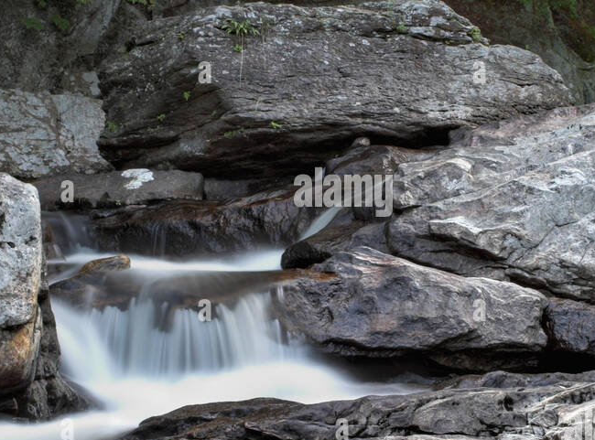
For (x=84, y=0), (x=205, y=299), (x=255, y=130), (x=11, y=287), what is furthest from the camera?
(x=84, y=0)

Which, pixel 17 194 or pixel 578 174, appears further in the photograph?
pixel 578 174

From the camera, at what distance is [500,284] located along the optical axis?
1086 centimetres

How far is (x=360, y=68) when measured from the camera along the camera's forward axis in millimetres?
14892

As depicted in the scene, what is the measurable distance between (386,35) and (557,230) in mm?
5206

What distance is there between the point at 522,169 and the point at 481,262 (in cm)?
150

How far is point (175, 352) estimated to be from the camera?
433 inches

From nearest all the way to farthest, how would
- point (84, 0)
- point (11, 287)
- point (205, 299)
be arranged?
point (11, 287), point (205, 299), point (84, 0)

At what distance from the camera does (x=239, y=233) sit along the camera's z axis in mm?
13408

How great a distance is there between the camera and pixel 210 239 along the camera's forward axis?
13.4 metres

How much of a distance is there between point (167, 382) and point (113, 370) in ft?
2.05

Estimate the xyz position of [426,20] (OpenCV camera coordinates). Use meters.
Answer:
(2.03, -3.14, 15.64)

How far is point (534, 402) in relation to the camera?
28.1ft

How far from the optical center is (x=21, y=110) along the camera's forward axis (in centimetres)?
1884

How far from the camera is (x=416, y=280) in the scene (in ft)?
35.1

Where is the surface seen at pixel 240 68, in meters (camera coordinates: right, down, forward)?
(-0.84, -2.24, 14.77)

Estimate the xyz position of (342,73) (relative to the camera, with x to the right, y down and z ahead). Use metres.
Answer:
(0.68, -2.17, 14.80)

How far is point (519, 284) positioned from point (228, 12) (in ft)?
21.6

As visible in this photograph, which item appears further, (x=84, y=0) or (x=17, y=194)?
(x=84, y=0)

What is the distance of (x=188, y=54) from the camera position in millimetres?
14935

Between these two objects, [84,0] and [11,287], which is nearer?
[11,287]

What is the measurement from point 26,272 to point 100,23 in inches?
457

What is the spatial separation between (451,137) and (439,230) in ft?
10.2
